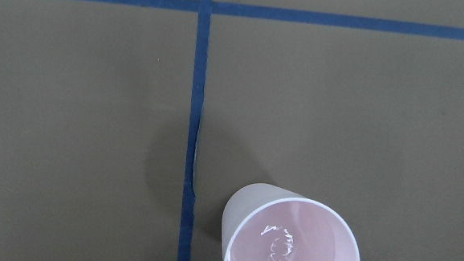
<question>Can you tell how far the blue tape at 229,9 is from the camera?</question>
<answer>29.0 cm</answer>
